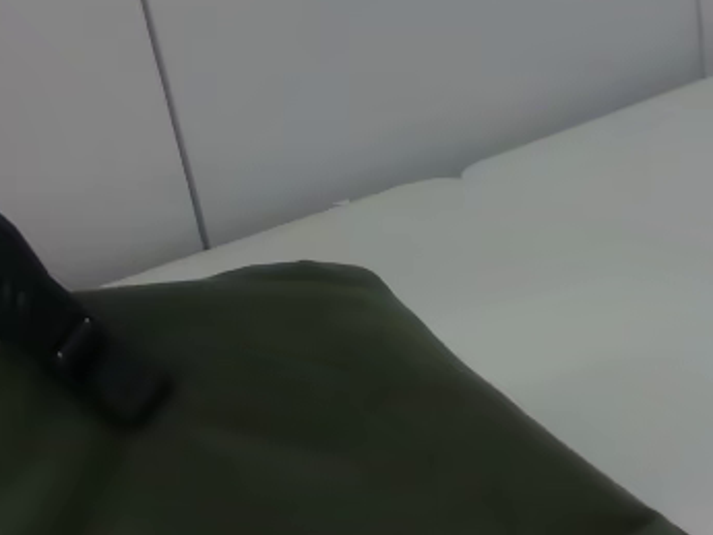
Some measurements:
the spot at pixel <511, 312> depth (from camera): 57 centimetres
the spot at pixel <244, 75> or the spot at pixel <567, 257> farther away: The spot at pixel <244, 75>
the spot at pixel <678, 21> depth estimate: 88 centimetres
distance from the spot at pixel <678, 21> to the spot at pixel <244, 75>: 32 centimetres
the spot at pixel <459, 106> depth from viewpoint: 82 centimetres
